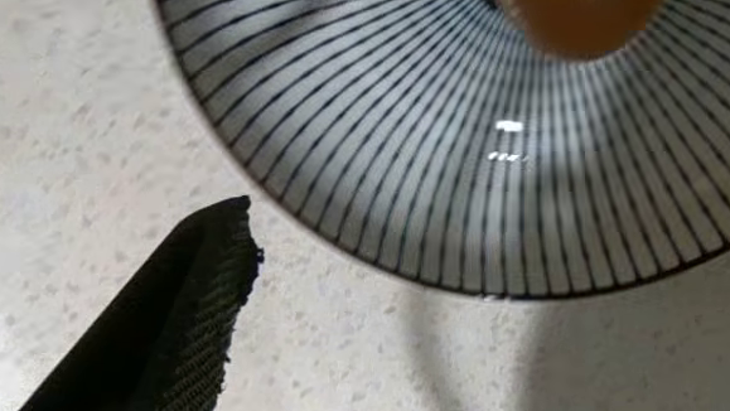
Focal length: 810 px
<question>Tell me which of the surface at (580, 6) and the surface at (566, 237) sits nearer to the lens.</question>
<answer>the surface at (580, 6)</answer>
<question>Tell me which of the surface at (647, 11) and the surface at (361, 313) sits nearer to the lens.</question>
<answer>the surface at (647, 11)</answer>
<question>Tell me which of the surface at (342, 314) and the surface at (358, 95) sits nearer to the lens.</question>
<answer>the surface at (358, 95)</answer>
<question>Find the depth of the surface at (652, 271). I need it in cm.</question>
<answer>21.7 cm</answer>
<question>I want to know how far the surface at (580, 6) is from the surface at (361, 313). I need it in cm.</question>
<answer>13.3 cm</answer>
